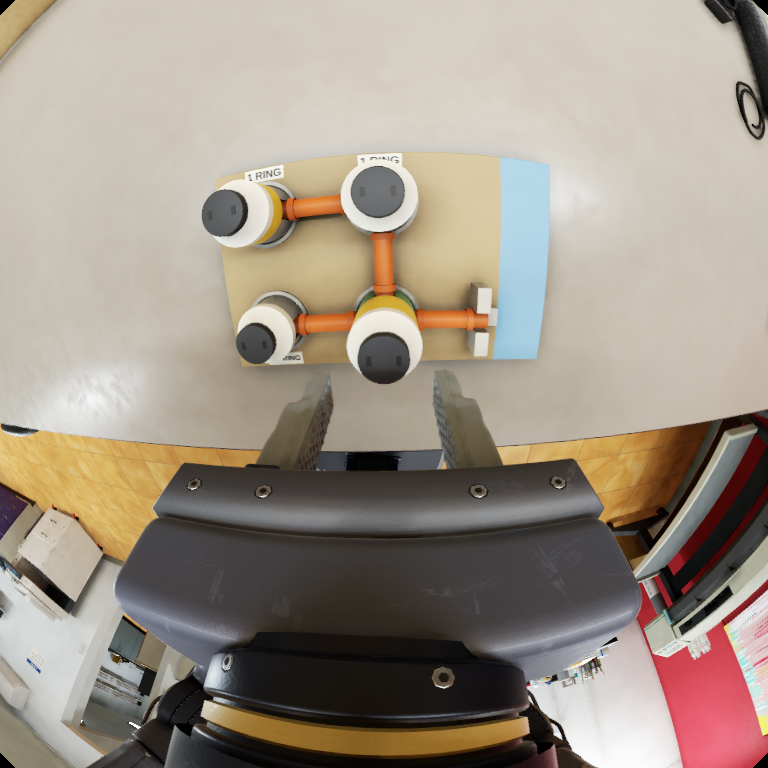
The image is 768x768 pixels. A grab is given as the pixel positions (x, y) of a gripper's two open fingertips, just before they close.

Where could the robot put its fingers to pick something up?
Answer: [[331, 215], [429, 184]]

